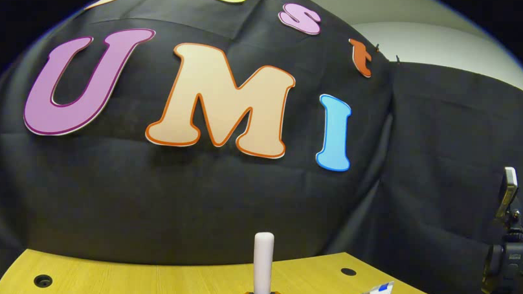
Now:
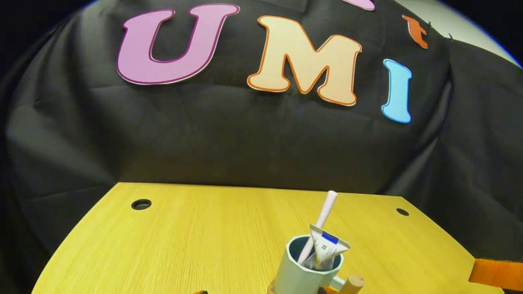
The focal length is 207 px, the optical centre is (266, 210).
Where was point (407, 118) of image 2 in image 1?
[345, 165]
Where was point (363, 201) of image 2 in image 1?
[300, 267]
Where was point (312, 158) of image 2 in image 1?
[233, 227]
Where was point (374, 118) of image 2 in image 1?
[307, 170]
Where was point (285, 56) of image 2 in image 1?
[198, 96]
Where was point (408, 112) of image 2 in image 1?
[347, 157]
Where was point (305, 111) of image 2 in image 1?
[220, 170]
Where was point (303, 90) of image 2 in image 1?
[217, 142]
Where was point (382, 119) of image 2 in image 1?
[316, 170]
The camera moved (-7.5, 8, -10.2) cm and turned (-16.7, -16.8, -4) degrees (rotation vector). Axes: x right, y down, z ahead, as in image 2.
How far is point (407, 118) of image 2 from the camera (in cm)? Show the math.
Match in image 1: (345, 165)
Lens distortion: too large to triangulate
Depth by eye ≈ 58.5 cm
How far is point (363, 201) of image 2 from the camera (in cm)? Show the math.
Match in image 1: (300, 267)
Lens distortion: too large to triangulate
Depth by eye ≈ 72.6 cm
